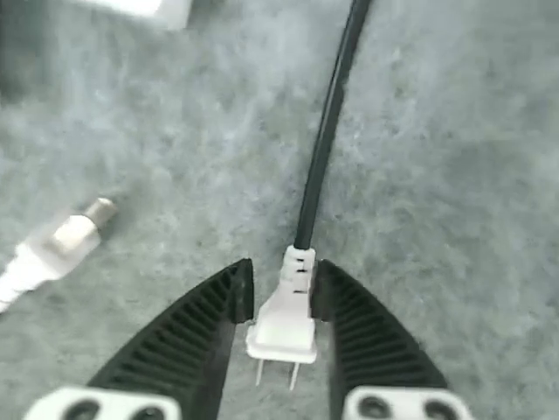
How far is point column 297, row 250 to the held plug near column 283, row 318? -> 0.025 m or so.
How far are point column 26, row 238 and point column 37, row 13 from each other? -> Around 0.072 m, point to point.
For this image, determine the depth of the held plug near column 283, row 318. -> About 0.141 m.
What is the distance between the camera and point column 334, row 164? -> The camera is 0.141 m from point column 334, row 164.
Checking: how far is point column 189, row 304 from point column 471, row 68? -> About 0.120 m, straight-line.
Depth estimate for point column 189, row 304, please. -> The depth is 0.105 m.
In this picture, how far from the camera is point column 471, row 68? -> Close to 0.137 m.
